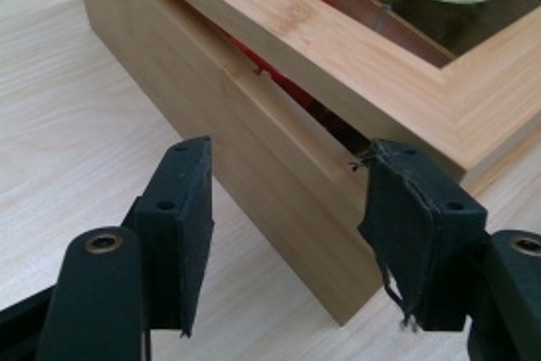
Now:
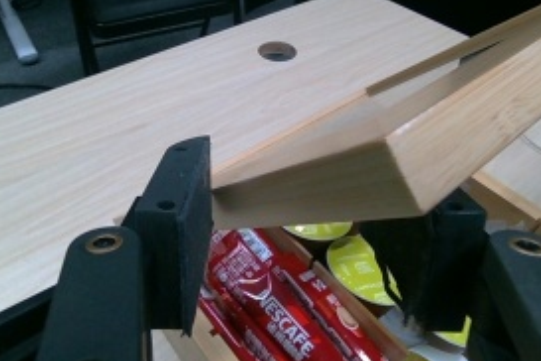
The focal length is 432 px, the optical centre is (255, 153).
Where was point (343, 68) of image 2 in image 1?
out of view
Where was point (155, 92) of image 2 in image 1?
out of view
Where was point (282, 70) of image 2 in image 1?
out of view
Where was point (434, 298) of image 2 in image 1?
on the gripper
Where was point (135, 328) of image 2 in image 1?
on the gripper
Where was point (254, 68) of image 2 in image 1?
out of view
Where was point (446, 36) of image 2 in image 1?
out of view
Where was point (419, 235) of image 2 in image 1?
on the gripper
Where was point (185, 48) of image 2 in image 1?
out of view
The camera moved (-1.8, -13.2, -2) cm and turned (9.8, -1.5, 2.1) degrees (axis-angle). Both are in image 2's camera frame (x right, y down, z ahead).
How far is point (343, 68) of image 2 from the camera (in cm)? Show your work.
Same point in image 1: out of view, so can't triangulate
Depth by eye ≈ 53.5 cm
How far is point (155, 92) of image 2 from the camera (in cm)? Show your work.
Same point in image 1: out of view, so can't triangulate
Depth by eye ≈ 48.3 cm
